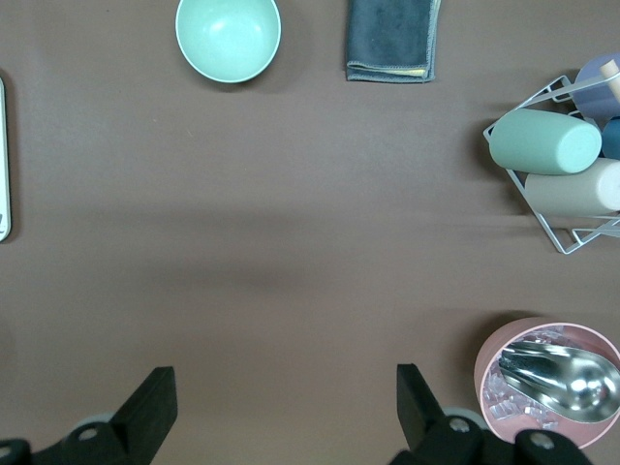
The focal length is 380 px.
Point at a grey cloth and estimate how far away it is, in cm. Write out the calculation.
Location: (392, 33)
Edges: (347, 38), (435, 42)
Size in pixels = sqrt((435 - 347)^2 + (42 - 38)^2) = 88 px
Physical size: about 12.1 cm
Distance from the camera = focal length * physical size / size in pixels = 380 * 12.1 / 88 = 52.2 cm
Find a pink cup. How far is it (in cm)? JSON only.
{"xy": [582, 433], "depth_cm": 52.9}
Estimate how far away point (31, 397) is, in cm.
62.3
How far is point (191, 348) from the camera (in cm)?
60.2
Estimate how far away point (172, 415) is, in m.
0.147
